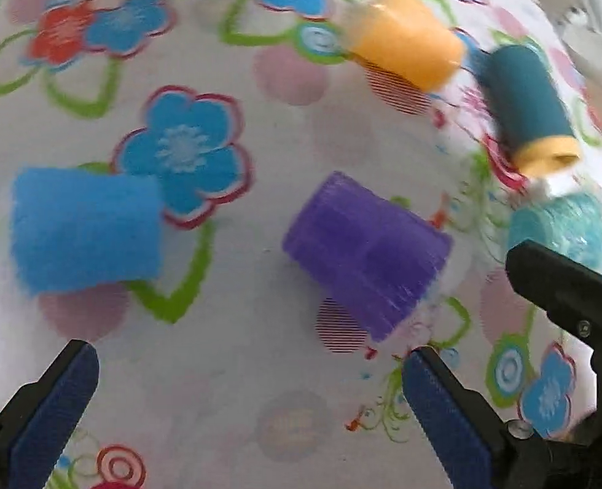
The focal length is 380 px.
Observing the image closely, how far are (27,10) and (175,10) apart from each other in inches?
5.33

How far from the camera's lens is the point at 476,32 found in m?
0.315

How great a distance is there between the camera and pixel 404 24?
0.697ft

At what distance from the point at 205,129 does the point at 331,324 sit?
144 millimetres

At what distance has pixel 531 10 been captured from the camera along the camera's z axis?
1.205 ft

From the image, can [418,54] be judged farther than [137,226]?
Yes

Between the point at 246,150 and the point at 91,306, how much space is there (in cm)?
13.4

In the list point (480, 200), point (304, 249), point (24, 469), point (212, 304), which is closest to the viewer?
point (24, 469)

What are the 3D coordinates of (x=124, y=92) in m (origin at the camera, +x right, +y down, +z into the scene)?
(-0.115, -0.102, 0.217)

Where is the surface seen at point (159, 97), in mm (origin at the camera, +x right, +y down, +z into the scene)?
(-91, -97, 222)

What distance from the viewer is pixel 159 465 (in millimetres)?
182

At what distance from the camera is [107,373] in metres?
0.185

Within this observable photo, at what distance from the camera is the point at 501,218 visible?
0.270 m

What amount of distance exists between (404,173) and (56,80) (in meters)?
0.256

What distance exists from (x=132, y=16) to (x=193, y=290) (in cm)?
21.3

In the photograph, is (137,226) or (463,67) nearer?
(137,226)

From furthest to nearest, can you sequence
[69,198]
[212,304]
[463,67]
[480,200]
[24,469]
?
[463,67] → [480,200] → [212,304] → [69,198] → [24,469]

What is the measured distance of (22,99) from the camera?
0.198 metres

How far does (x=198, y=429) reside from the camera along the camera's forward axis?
192 millimetres

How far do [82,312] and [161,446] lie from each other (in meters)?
0.091

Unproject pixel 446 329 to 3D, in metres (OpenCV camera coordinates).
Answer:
(0.100, 0.057, 0.241)

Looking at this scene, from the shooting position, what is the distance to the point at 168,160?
0.216m

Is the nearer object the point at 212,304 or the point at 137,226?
the point at 137,226
